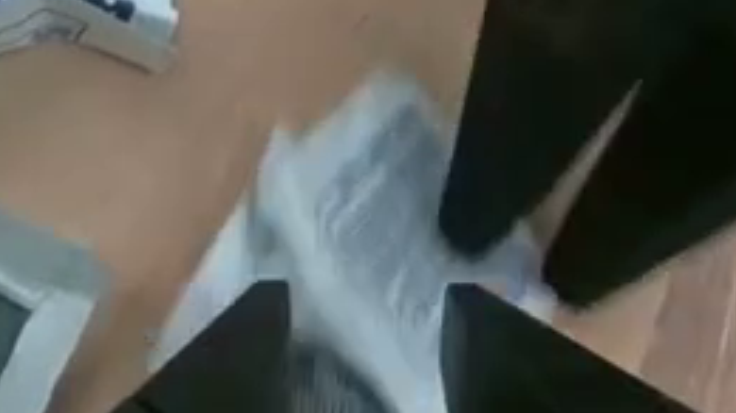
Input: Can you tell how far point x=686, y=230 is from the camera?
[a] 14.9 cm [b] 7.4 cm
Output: [a] 14.9 cm
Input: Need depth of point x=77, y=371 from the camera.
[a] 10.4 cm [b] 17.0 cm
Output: [a] 10.4 cm
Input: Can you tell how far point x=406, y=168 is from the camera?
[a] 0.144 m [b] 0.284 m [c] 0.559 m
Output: [a] 0.144 m
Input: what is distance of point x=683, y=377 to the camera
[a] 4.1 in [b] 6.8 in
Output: [b] 6.8 in
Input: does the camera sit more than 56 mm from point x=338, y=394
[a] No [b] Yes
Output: [b] Yes
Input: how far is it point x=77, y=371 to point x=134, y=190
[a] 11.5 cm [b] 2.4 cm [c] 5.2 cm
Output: [b] 2.4 cm
